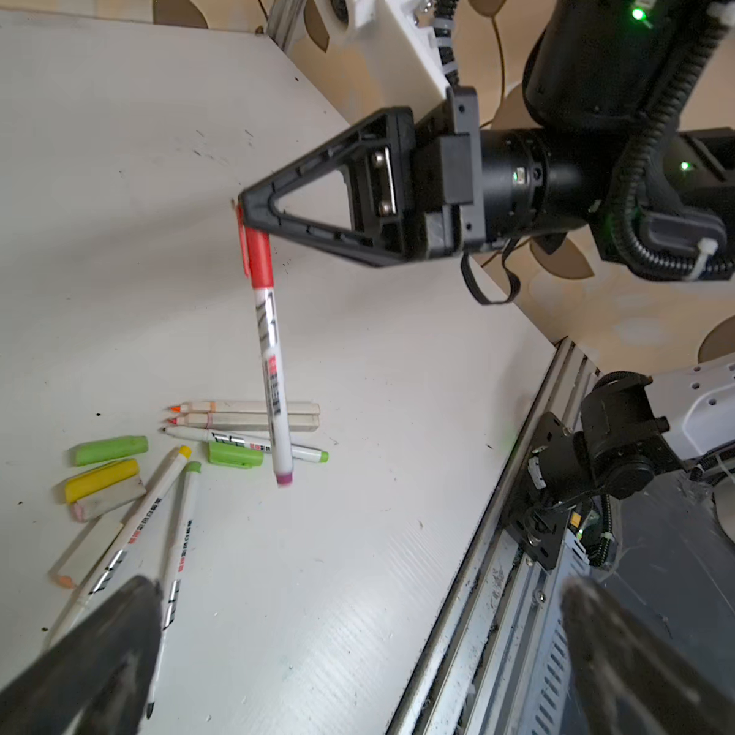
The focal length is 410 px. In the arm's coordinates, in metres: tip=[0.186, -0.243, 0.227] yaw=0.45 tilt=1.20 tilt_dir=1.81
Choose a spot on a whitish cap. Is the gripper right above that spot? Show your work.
Whitish cap: pixel (111, 501)
Spot straight below the gripper: (183, 679)
Gap right in the picture ≈ -0.069 m
Gap up in the picture ≈ 0.083 m
Picture right, in the arm's axes = (cos(yaw), sin(yaw)) = (cos(0.45), sin(0.45)) = (0.900, 0.435)
Picture up, in the arm's axes = (-sin(yaw), cos(yaw)) = (-0.435, 0.900)
Move = gap right × picture right + gap up × picture up = -0.069 × (0.900, 0.435) + 0.083 × (-0.435, 0.900) = (-0.098, 0.045) m
New position = tip + move = (0.186, -0.243) + (-0.098, 0.045) = (0.088, -0.198) m
Length of the move = √((-0.098)² + 0.045²) = 0.108 m
Lined up (within 0.02 m)? 0.108 ≥ 0.02, so no
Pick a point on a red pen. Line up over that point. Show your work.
Red pen: pixel (272, 356)
Spot straight below the gripper: (183, 679)
Gap right in the picture ≈ -0.016 m (measured in the arm's xy plane; from this camera angle, the point appears right of the landing spot)
Gap up in the picture ≈ 0.110 m
Picture right, in the arm's axes = (cos(yaw), sin(yaw)) = (cos(0.45), sin(0.45)) = (0.900, 0.435)
Picture up, in the arm's axes = (-sin(yaw), cos(yaw)) = (-0.435, 0.900)
Move = gap right × picture right + gap up × picture up = -0.016 × (0.900, 0.435) + 0.110 × (-0.435, 0.900) = (-0.062, 0.092) m
New position = tip + move = (0.186, -0.243) + (-0.062, 0.092) = (0.124, -0.151) m
Length of the move = √((-0.062)² + 0.092²) = 0.111 m
Already lined up (within 0.02 m)? 0.111 ≥ 0.02, so no
